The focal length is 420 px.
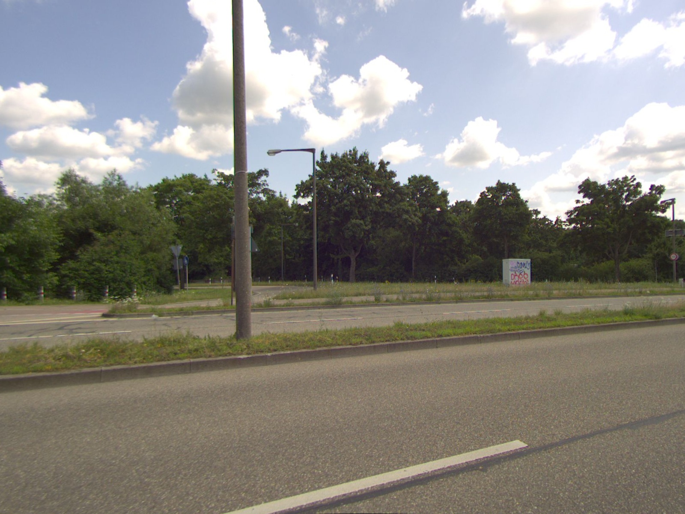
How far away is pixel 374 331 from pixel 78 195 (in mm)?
31348

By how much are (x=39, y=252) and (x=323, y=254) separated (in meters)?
46.5

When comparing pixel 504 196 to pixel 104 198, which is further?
pixel 504 196

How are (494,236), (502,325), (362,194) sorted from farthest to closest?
(494,236) > (362,194) > (502,325)

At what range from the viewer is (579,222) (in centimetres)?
4416

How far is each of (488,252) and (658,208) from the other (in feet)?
72.5

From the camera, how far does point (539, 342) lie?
7173mm

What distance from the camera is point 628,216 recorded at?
140ft

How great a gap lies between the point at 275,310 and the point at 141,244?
25.0 m

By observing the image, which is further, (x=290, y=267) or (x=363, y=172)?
(x=290, y=267)

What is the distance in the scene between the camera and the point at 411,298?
17876 millimetres

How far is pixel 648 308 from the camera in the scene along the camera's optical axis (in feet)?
34.2

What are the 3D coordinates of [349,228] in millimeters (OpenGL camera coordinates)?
(796, 2630, -40980)

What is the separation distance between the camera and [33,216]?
24.5 metres

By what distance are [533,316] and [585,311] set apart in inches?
71.4

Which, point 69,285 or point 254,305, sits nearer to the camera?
point 254,305

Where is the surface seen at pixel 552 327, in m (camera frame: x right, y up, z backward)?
(4.39, -1.42, -8.58)

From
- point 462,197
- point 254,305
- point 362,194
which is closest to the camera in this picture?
point 254,305

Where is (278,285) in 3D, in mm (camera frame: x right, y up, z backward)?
(-3269, -1414, -22003)

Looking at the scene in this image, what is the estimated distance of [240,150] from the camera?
658 cm

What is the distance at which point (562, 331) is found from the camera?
8381 millimetres

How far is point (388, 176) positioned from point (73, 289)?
3002 cm

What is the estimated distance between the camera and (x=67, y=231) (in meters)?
28.8
